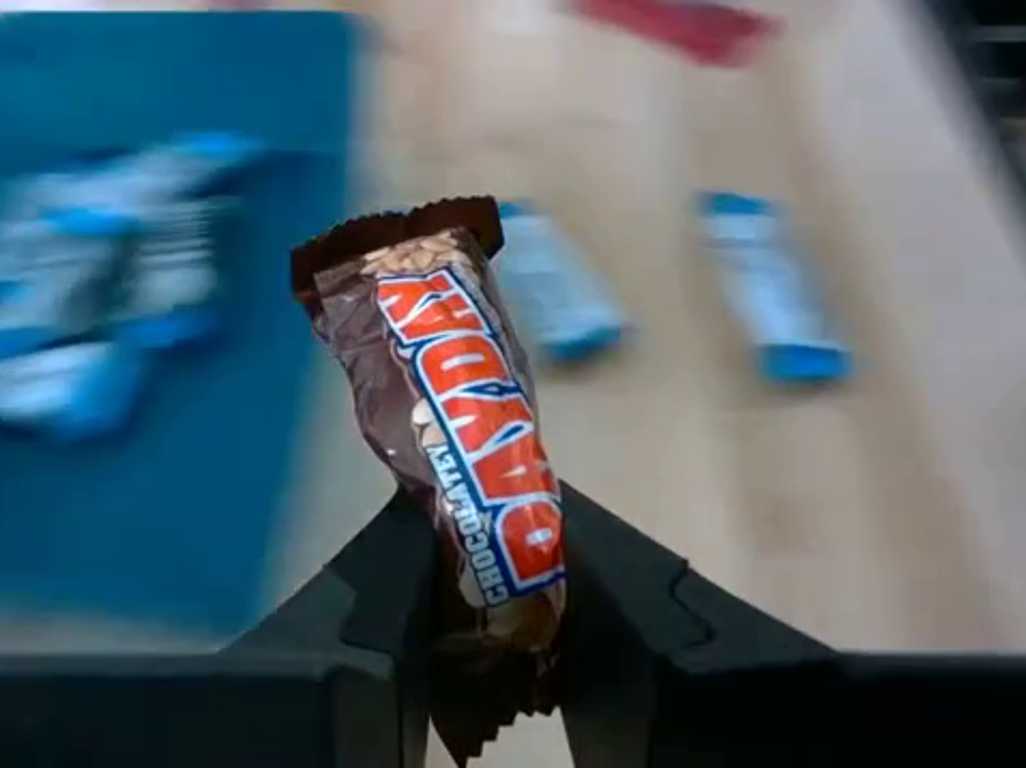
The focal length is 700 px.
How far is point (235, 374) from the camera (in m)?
0.276
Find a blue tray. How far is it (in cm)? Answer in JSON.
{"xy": [116, 524], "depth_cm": 24.4}
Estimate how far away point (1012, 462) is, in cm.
24.0
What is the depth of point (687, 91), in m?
0.357
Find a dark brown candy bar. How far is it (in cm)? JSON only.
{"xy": [393, 286], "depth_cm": 9.5}
